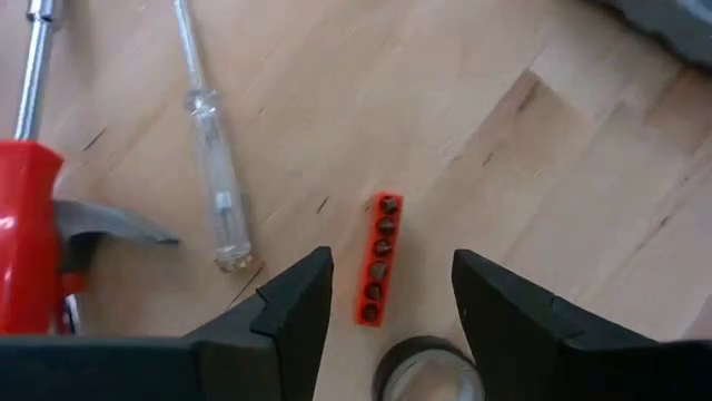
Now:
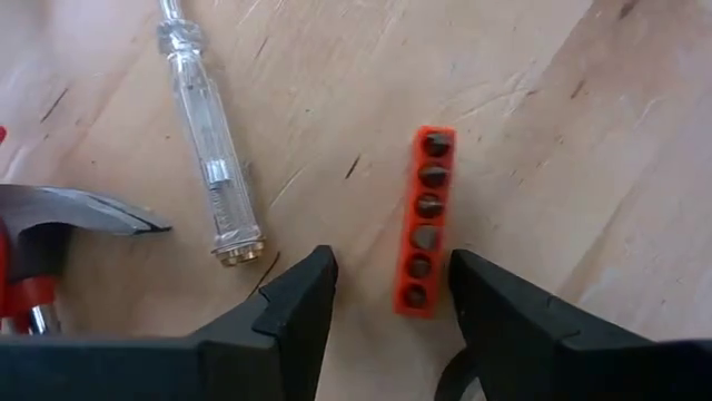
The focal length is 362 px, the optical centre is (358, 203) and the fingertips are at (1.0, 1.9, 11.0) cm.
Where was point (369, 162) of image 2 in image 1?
[335, 202]
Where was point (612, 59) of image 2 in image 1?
[512, 139]
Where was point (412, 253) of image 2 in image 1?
[369, 281]
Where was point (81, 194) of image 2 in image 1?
[120, 211]
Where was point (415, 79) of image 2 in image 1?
[373, 144]
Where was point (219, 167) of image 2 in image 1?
[225, 198]
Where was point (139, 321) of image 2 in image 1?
[144, 313]
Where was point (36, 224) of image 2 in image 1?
[82, 232]
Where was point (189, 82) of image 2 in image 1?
[206, 134]
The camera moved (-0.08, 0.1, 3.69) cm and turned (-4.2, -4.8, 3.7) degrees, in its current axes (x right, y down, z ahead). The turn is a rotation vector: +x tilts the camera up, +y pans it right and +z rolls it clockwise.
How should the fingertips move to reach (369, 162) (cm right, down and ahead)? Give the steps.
Match in image 1: (335, 202)
Lens distortion: small
Corrected for the turn = (335, 202) rotated by (4.2, 4.8, -3.7) degrees = (364, 176)
Shift in y = 176 - 162 = 14 px
Pixels from centre = 176 - 203 = -27 px
Depth = (focal length × move down - pixels from centre × move ahead) / shift = (362 × 0.1 - (-27) × 3.69) / 14 = (36.2 - (-99.63)) / 14 = 135.83 / 14 = 9.7 cm
Right of the camera = (x - centre x) × depth / focal length = (369 - 358) × 9.7 / 362 = 0.3 cm
Down from the camera = (y - centre y) × depth / focal length = (162 - 203) × 9.7 / 362 = -1.1 cm
From the fingertips = (right, down, depth) - fingertips = (0.3, -1.1, 9.7) - (1.0, 1.9, 11.0) = (-0.7, -3.0, -1.3) cm
Between the fingers? no
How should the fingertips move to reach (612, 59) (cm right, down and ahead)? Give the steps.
Match in image 1: (512, 139)
Lens distortion: small
Corrected for the turn = (512, 139) rotated by (4.2, 4.8, -3.7) degrees = (547, 97)
Shift in x = 547 - 612 = -65 px
Pixels from centre = 547 - 358 = 189 px
Depth = (focal length × move right - pixels from centre × move ahead) / shift = (362 × (-0.08) - 189 × 3.69) / (-65) = (-28.96 - 697.41) / (-65) = -726.37 / (-65) = 11.2 cm
Right of the camera = (x - centre x) × depth / focal length = (612 - 358) × 11.2 / 362 = 7.9 cm
Down from the camera = (y - centre y) × depth / focal length = (59 - 203) × 11.2 / 362 = -4.5 cm
From the fingertips = (right, down, depth) - fingertips = (7.9, -4.5, 11.2) - (1.0, 1.9, 11.0) = (6.9, -6.4, 0.2) cm
Between the fingers? no
